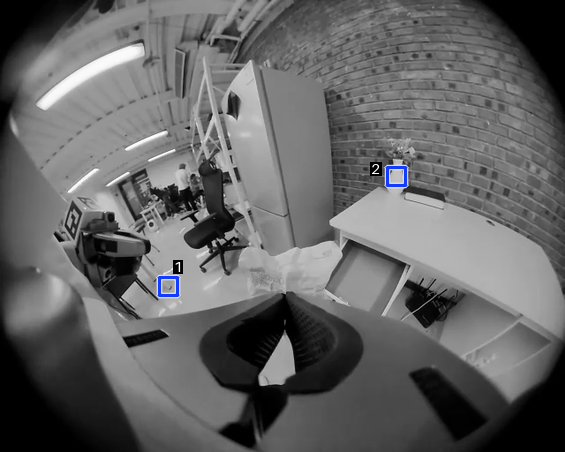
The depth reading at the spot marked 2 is 63.4 cm.
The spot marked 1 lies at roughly 128.7 cm from the camera.
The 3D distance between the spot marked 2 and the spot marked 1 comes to 247.8 cm.
